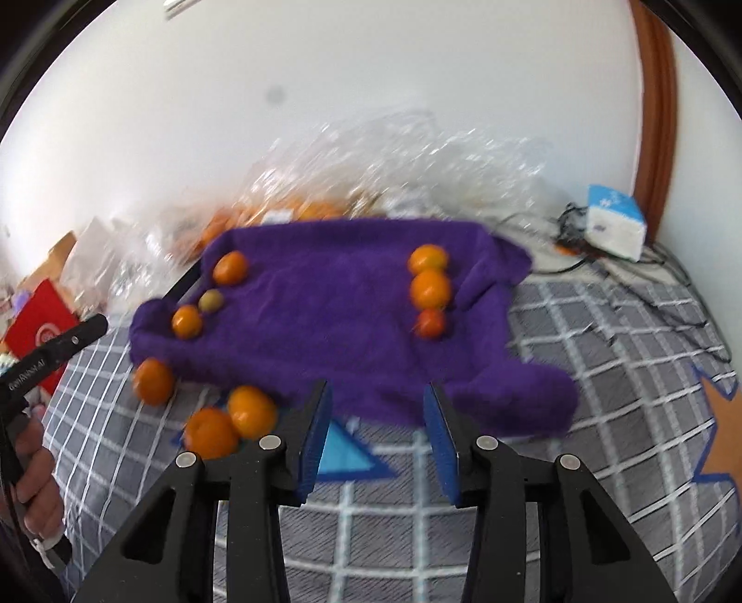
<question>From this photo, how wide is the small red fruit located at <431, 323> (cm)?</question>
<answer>2.2cm</answer>
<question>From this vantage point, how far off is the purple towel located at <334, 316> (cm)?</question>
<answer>24.3cm</answer>
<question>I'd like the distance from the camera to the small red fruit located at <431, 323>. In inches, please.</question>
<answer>8.0in</answer>
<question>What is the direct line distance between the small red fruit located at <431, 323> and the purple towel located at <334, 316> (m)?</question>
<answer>0.085m</answer>
